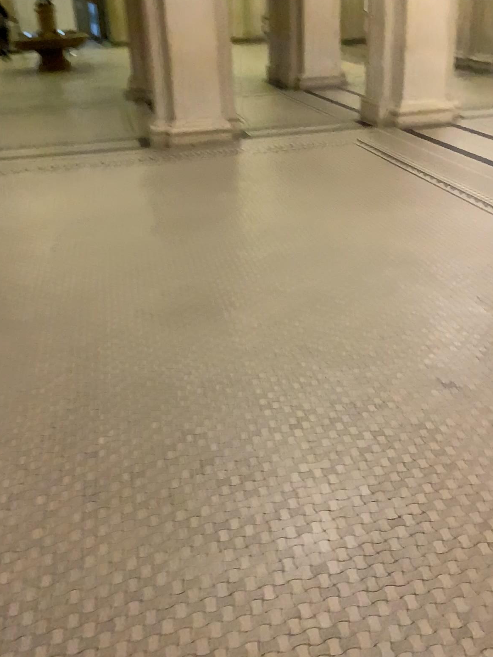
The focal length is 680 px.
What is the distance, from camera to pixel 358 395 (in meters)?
2.68

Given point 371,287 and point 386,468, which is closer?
point 386,468

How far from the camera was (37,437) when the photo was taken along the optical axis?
255 cm

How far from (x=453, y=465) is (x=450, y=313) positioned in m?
1.20

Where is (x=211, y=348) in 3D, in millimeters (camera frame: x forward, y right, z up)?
(3093, -157, -88)

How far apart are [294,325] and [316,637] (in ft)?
5.67

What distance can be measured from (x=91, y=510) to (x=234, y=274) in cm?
197

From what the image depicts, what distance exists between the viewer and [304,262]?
13.2ft

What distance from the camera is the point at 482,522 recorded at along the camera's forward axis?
6.66 feet

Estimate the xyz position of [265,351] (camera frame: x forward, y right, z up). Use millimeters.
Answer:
(3038, 88, -101)

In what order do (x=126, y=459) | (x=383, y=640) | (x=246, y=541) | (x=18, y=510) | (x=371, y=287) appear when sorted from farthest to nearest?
(x=371, y=287) → (x=126, y=459) → (x=18, y=510) → (x=246, y=541) → (x=383, y=640)

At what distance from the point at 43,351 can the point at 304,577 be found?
1.78 m

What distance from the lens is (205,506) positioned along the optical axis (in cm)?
215

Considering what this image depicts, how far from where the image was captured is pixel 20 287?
12.7 feet

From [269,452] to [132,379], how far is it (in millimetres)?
778

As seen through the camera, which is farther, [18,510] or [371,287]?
[371,287]

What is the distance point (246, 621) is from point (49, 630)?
19.8 inches

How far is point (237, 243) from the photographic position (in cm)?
437

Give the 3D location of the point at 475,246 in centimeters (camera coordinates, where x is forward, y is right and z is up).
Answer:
(412, 141, 50)

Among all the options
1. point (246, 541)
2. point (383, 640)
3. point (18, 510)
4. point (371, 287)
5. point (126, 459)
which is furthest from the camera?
point (371, 287)

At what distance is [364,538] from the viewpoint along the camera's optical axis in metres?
1.99

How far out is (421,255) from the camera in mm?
4023

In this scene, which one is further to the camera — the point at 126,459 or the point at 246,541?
the point at 126,459
